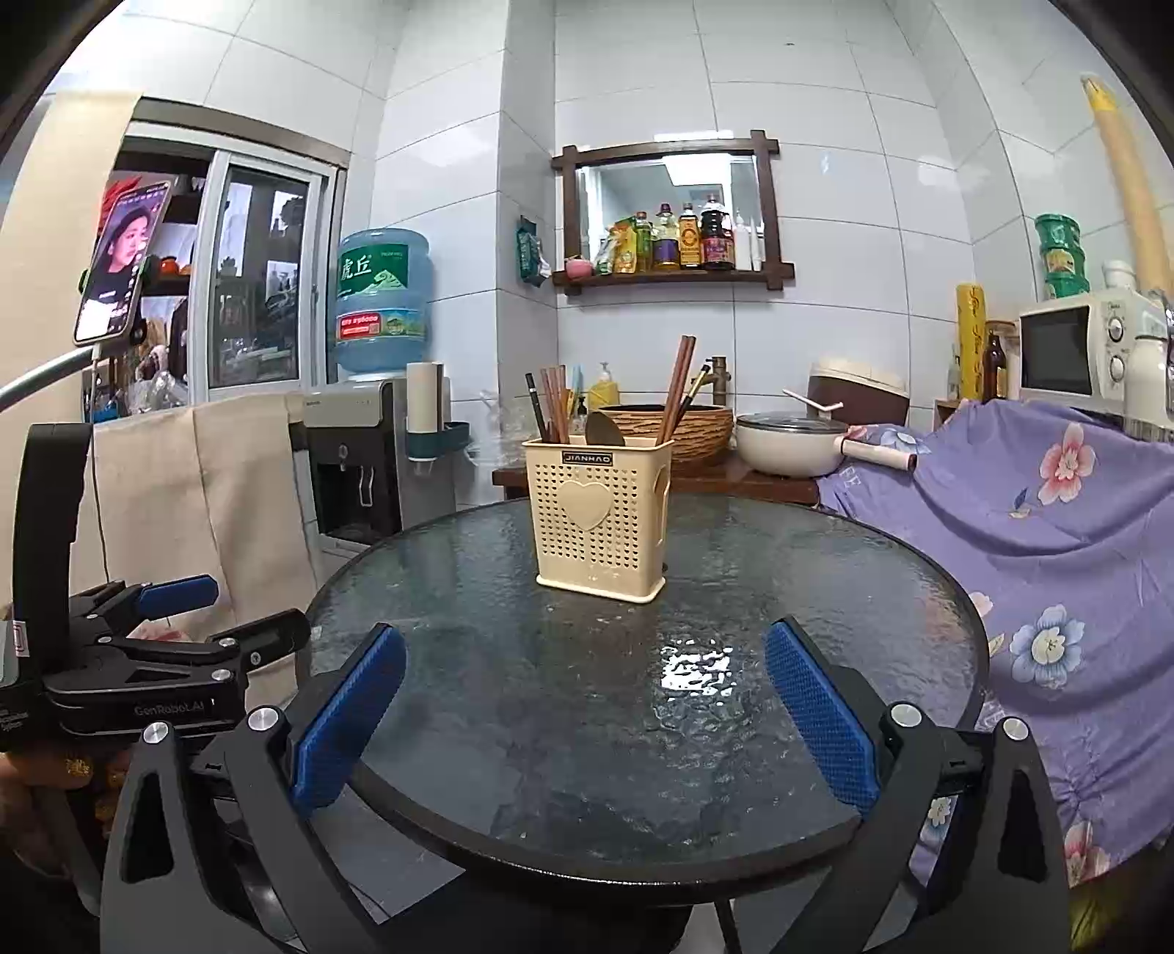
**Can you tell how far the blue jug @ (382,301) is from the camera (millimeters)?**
It's roughly 966 millimeters from the lens.

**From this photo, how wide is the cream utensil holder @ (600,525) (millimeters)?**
The cream utensil holder @ (600,525): about 139 millimeters.

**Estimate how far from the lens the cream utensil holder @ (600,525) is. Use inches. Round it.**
I'd estimate 17 inches.

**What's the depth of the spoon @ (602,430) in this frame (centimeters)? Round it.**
Roughly 44 centimeters from the viewpoint.

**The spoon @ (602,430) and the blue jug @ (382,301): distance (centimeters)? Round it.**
The distance is about 85 centimeters.

